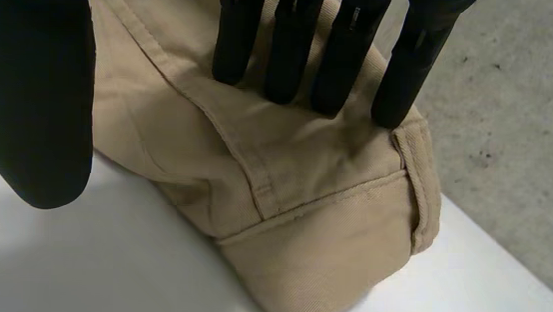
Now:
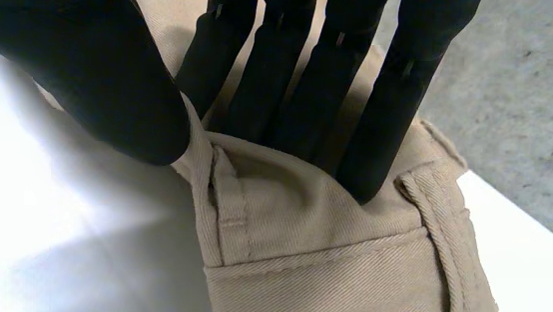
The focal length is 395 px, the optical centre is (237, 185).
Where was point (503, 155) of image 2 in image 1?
[439, 152]
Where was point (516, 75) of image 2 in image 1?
[454, 78]
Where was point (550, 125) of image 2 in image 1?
[480, 126]
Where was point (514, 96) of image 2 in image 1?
[451, 98]
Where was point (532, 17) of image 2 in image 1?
[470, 26]
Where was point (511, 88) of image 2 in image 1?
[449, 90]
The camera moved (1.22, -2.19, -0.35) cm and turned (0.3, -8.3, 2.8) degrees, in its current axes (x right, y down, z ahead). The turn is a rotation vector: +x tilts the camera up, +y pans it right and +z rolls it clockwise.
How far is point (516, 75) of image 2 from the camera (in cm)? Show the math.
In image 1: (454, 78)
Lens distortion: small
Corrected for the turn = (454, 78) rotated by (-0.3, 8.3, -2.8) degrees = (529, 57)
Shift in y = 57 - 75 = -18 px
Pixels from centre = 57 - 185 = -128 px
Depth = (focal length · move down - pixels from centre · move ahead) / shift = (395 · (-2.19) - (-128) · (-0.35)) / (-18) = (-865.05 - 44.8) / (-18) = -909.85 / (-18) = 50.5 cm
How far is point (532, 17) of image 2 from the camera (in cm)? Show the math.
In image 1: (470, 26)
Lens distortion: small
Corrected for the turn = (470, 26) rotated by (-0.3, 8.3, -2.8) degrees = (545, -2)
Shift in y = -2 - 17 = -19 px
Pixels from centre = -2 - 185 = -187 px
Depth = (focal length · move down - pixels from centre · move ahead) / shift = (395 · (-2.19) - (-187) · (-0.35)) / (-19) = (-865.05 - 65.45) / (-19) = -930.5 / (-19) = 49.0 cm
